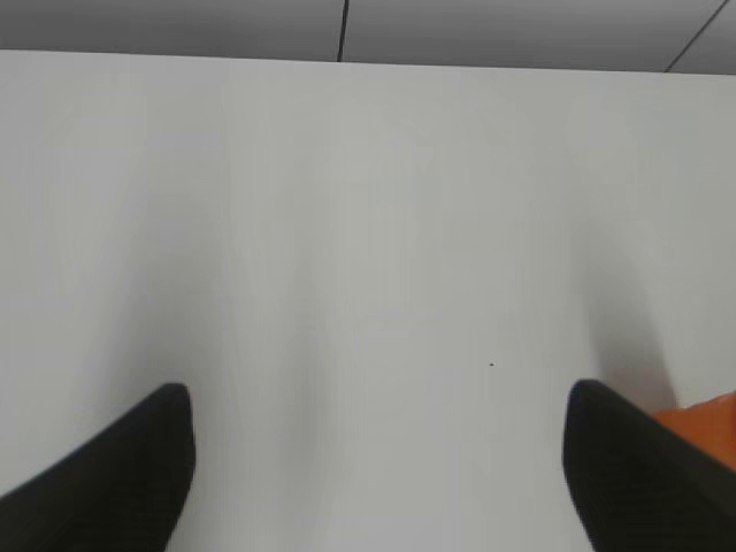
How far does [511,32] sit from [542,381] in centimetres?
36.8

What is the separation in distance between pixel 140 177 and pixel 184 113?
7.1 centimetres

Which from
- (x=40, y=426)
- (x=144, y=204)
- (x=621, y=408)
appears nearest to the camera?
(x=621, y=408)

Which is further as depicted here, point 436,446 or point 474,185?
point 474,185

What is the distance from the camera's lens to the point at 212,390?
1.275 ft

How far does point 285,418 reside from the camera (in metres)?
0.386

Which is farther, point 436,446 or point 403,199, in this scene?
point 403,199

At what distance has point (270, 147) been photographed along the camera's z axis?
1.567ft

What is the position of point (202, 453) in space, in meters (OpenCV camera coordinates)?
(-0.108, 0.128, 0.371)

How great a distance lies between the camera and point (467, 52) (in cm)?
60.9

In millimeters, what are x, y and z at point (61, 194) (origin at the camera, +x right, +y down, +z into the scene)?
(-236, -48, 439)

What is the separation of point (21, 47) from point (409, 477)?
0.550 m

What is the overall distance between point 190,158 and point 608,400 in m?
0.423

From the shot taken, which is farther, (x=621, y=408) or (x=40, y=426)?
(x=40, y=426)

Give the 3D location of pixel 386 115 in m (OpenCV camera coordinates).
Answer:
(0.017, -0.126, 0.505)

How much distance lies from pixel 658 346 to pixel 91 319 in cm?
42.0

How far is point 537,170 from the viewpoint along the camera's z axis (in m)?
0.497

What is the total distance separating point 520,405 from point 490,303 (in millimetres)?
79

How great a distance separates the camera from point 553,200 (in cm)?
48.5

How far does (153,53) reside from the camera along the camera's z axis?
58.8 centimetres

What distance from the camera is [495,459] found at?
389 mm

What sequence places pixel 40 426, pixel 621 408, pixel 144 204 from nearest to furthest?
pixel 621 408, pixel 40 426, pixel 144 204

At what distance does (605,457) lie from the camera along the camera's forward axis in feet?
0.320
